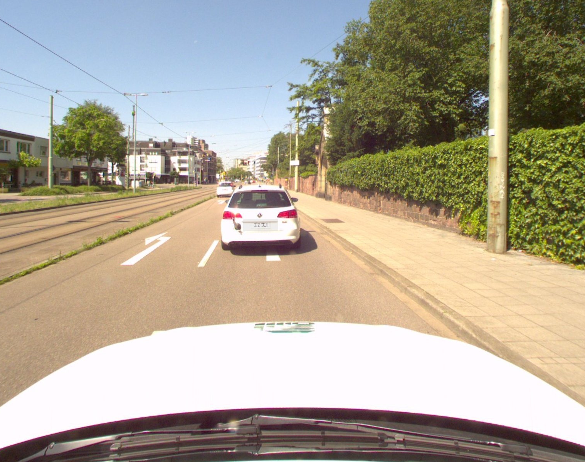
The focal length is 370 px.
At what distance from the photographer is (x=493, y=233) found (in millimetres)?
8235

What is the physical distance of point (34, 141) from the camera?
150 feet

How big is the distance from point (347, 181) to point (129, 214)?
430 inches

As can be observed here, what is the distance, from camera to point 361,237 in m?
9.19

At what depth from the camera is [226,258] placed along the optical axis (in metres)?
7.49

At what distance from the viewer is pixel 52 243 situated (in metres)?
9.02

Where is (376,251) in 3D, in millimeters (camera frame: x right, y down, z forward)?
(1622, 364, 7475)

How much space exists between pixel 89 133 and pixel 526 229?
4846cm

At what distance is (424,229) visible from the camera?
34.6 ft

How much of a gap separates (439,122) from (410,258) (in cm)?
1684

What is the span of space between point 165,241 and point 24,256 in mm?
3167

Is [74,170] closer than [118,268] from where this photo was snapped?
No

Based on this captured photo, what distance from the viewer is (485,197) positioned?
27.3 ft

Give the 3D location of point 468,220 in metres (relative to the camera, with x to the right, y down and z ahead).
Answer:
(3.74, -0.25, 8.16)

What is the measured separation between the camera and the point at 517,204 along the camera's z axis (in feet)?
24.4

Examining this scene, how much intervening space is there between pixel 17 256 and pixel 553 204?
10.0 m

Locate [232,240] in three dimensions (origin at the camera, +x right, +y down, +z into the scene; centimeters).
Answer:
(-115, 15, 710)

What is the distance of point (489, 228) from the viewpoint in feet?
27.4

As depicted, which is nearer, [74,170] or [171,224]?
[171,224]

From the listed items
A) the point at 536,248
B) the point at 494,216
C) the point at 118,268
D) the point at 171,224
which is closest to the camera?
the point at 118,268

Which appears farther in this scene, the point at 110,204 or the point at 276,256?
the point at 110,204

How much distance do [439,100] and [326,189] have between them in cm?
1093

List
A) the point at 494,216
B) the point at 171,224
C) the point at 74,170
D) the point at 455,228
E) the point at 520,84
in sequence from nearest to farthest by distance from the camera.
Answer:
the point at 494,216, the point at 455,228, the point at 171,224, the point at 520,84, the point at 74,170
